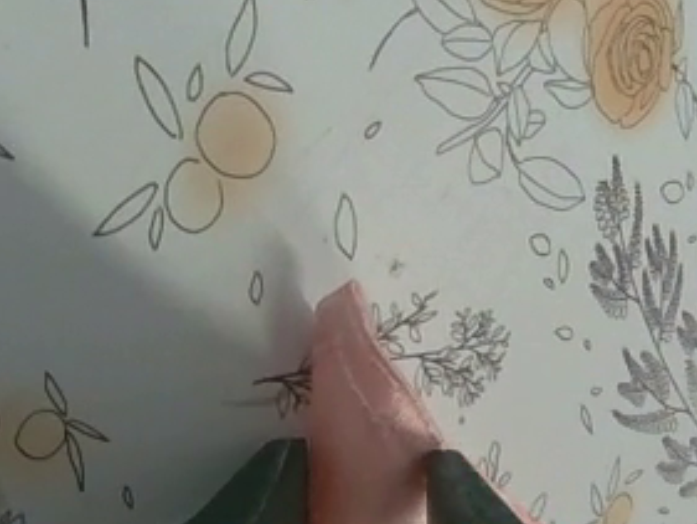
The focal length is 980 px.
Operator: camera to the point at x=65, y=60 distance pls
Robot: Depth: 11.7 cm.
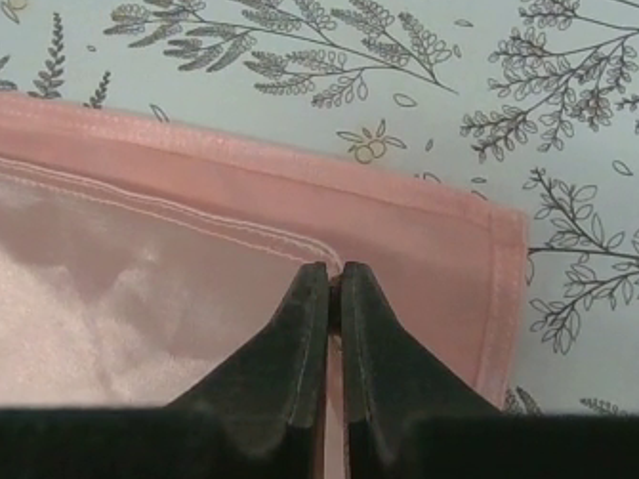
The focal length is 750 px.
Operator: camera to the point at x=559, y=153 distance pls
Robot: Depth: 19.7 cm.
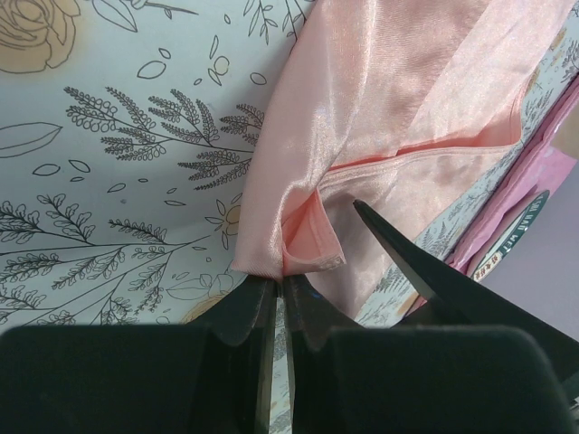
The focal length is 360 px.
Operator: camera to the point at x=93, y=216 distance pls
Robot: Depth: 11.9 cm.
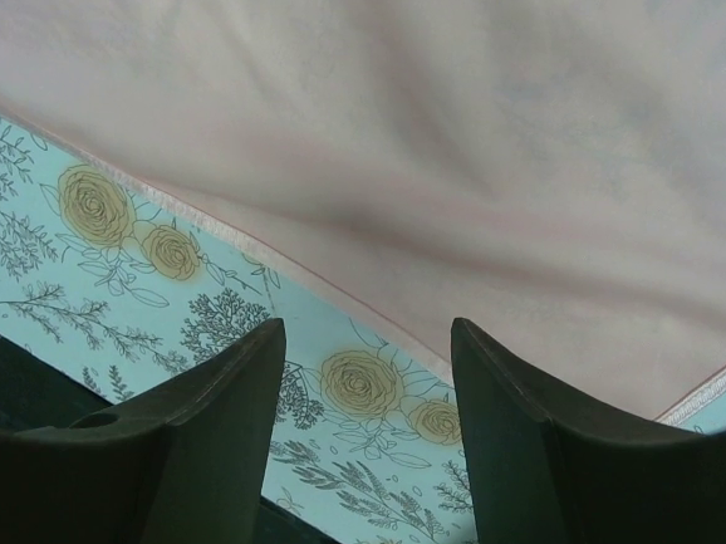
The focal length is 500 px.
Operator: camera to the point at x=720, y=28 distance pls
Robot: Depth: 14.2 cm.
